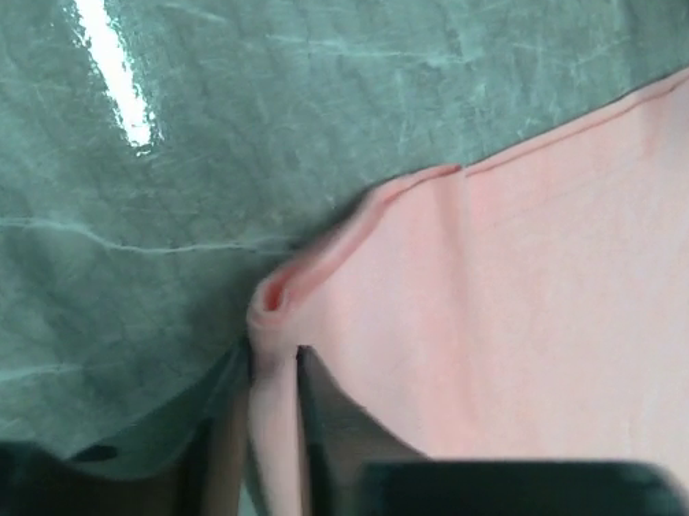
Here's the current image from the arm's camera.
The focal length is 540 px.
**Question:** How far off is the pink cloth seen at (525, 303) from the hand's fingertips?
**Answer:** 5.9 inches

